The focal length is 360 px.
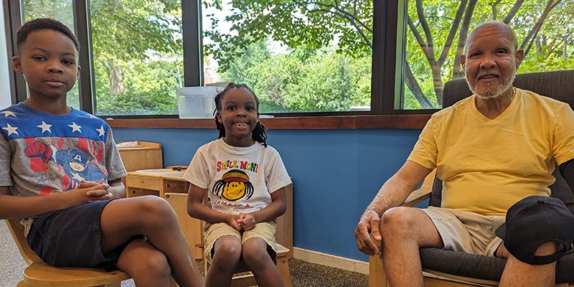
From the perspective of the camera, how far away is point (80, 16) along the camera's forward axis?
312 centimetres

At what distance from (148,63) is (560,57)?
2702 mm

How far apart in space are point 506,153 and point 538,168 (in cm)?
10

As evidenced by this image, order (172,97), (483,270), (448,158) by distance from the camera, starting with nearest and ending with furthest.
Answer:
1. (483,270)
2. (448,158)
3. (172,97)

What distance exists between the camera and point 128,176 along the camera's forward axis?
2262mm

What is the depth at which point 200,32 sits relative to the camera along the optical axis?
2.61 meters

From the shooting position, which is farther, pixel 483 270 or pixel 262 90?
pixel 262 90

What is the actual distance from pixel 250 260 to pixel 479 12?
1548 mm

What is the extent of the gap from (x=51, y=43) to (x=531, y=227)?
1306 millimetres

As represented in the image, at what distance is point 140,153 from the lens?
2.50 meters

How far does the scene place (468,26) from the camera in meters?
1.75

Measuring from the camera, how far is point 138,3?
2.94 meters

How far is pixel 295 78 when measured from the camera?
7.33ft

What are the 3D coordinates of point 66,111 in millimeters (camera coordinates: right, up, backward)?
(-669, 97, -1099)

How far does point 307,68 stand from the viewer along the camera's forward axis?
219cm

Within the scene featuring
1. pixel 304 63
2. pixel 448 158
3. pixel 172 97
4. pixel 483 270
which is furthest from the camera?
pixel 172 97

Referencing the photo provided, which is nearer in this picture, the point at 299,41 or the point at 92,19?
the point at 299,41

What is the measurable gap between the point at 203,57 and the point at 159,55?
467 millimetres

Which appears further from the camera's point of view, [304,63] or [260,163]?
[304,63]

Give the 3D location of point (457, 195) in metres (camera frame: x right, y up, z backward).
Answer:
(0.54, -0.17, -1.16)

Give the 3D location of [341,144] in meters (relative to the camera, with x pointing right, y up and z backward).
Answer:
(0.27, -0.01, -1.83)

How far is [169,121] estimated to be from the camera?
251cm

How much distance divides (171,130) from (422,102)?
1671mm
